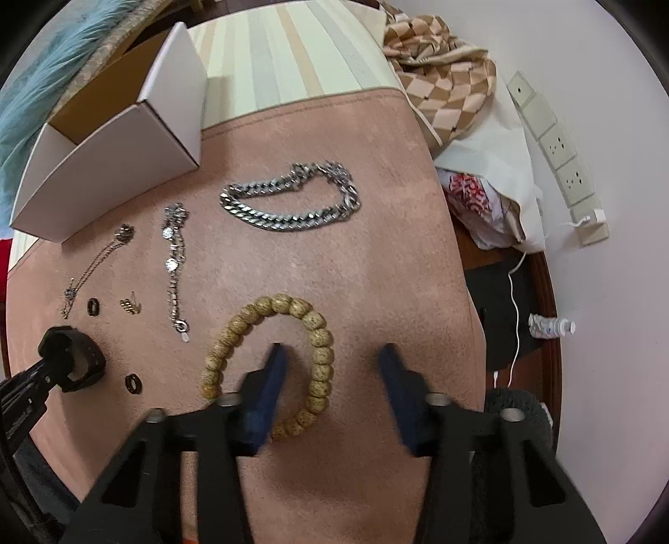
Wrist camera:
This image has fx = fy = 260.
Question: distance camera the point at [182, 219]
Answer: around 0.138 meters

Question: distance camera the point at [320, 505]
Answer: around 0.114 meters

Question: What's the distance between the point at [182, 219] and the point at [323, 247]?
Answer: around 0.091 meters

Question: How far is the point at [320, 505] to the point at [362, 178]?
Answer: around 0.198 meters

Question: Range to the point at [319, 148]?
Answer: around 0.143 meters

Question: Let me check the distance from the point at [319, 148] to the point at [473, 358].
Answer: around 0.154 meters

